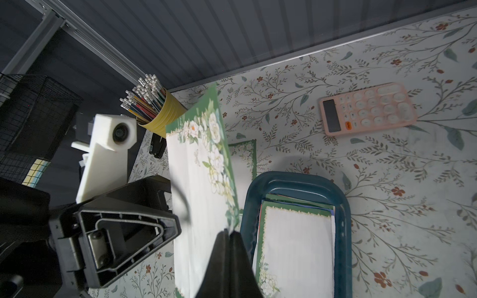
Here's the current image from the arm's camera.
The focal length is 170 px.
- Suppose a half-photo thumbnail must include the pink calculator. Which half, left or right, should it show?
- right
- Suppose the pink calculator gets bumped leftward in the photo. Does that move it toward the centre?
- yes
